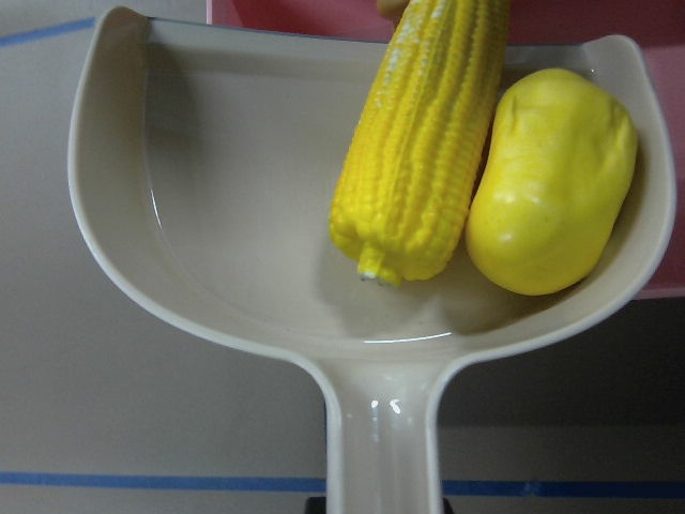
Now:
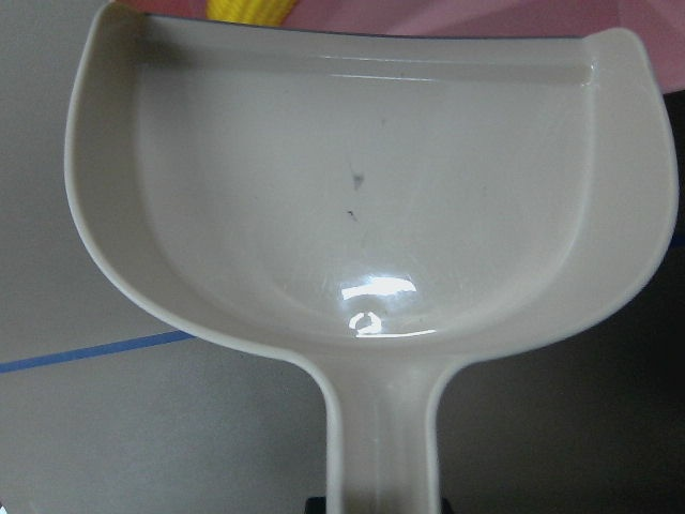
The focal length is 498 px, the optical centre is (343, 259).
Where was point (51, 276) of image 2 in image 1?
[57, 381]
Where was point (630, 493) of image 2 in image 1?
out of view
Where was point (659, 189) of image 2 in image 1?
out of view
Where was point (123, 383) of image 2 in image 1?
out of view
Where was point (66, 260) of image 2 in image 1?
[79, 367]
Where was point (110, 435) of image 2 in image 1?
out of view
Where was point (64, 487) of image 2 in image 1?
out of view
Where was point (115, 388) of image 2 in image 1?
out of view
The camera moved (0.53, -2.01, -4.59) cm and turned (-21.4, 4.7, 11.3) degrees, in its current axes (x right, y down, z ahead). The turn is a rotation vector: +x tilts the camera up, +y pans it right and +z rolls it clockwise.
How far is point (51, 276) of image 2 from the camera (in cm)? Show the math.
Same point in image 1: (57, 381)
Lens distortion: small
With the camera's turn undone = (57, 381) rotated by (21.4, -4.7, -11.3) degrees = (25, 253)
Disparity in x = 25 - 51 = -26 px
Pixels from centre = 25 - 343 = -318 px
Depth = (focal length * move right - pixels from centre * move ahead) / disparity = (498 * 0.53 - (-318) * (-4.59)) / (-26) = (263.94 - 1459.62) / (-26) = -1195.68 / (-26) = 46.0 cm
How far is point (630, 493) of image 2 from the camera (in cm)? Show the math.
Same point in image 1: out of view, so can't triangulate
Depth: about 45.2 cm
